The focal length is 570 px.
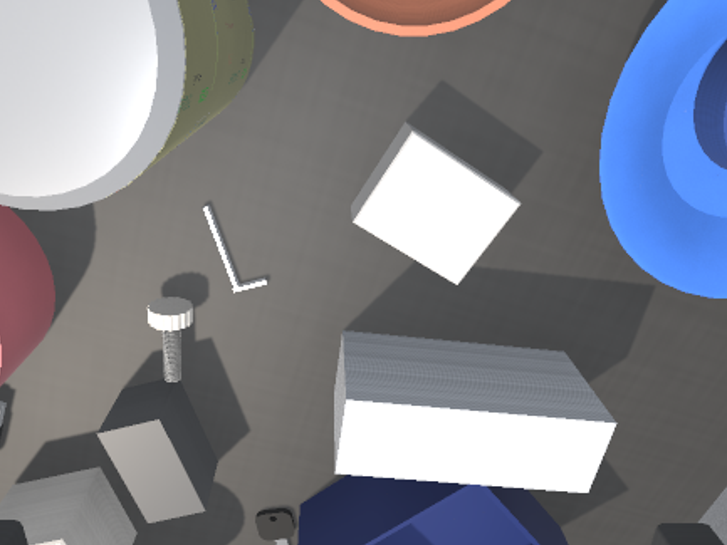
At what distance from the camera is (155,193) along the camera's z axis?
9.33 inches

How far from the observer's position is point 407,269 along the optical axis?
0.843ft

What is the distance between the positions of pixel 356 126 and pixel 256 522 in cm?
21.8

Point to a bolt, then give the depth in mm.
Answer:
(170,321), 239 mm

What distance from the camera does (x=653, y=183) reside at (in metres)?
0.240

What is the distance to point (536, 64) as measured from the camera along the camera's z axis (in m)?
0.228

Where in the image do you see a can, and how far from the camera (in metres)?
(31, 41), 0.103 metres

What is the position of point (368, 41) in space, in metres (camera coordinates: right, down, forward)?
(0.001, -0.086, 0.220)

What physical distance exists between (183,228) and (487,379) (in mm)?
145

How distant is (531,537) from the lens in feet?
0.839

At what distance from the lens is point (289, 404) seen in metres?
0.281

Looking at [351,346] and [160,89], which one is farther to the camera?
[351,346]

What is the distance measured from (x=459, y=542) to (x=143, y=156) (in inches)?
11.43

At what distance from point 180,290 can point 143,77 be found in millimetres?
160

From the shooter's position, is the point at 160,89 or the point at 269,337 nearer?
the point at 160,89

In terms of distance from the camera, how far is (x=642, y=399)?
0.958ft

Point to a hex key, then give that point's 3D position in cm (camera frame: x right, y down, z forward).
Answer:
(225, 255), at (-6.0, -0.7, 24.6)

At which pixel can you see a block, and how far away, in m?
[160,450], 0.245 m

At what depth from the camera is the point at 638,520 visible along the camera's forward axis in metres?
0.325

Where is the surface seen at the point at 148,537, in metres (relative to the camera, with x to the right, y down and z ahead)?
(-0.123, 0.151, 0.311)
